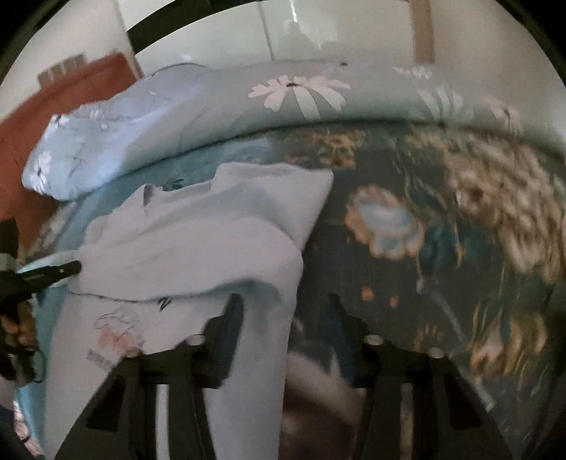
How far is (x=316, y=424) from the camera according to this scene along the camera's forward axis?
3.69 inches

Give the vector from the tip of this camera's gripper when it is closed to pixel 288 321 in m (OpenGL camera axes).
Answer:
(0.003, -0.014, -0.007)

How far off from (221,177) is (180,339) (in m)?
0.178

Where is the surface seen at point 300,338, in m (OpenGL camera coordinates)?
(0.012, -0.060, -0.131)

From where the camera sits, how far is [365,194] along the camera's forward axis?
200mm

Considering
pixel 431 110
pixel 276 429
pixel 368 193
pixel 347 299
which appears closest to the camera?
pixel 276 429

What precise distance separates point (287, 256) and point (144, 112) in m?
0.901

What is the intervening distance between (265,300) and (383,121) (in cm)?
34.0

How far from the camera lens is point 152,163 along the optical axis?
0.393 m

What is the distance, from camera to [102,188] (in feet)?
1.383

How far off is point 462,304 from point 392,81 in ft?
1.348

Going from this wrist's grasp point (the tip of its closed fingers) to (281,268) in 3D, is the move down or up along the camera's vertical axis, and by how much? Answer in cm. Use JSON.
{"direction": "up", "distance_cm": 2.1}

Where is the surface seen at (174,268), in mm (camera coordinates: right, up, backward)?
(-102, -22, -187)

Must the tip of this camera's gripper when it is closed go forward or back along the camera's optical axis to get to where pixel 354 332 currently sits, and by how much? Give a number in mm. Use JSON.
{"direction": "back", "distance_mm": 45}

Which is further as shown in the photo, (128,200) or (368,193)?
(128,200)

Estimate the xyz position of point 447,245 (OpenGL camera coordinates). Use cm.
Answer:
(13.7, 0.0, -14.5)

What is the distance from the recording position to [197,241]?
200 millimetres

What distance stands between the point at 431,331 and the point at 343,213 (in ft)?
0.407

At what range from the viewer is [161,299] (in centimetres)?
17.0

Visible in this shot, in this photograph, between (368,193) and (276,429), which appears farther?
(368,193)

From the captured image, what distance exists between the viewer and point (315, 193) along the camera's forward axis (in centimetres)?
18.7

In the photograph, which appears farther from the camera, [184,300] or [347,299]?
[184,300]

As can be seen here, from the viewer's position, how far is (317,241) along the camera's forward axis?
17.7 cm

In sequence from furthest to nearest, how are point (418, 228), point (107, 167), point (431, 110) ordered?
point (107, 167) > point (431, 110) > point (418, 228)

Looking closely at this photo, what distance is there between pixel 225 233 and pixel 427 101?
38.3cm

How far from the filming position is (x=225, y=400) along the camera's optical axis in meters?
0.111

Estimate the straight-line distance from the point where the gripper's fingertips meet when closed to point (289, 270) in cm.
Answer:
2.5
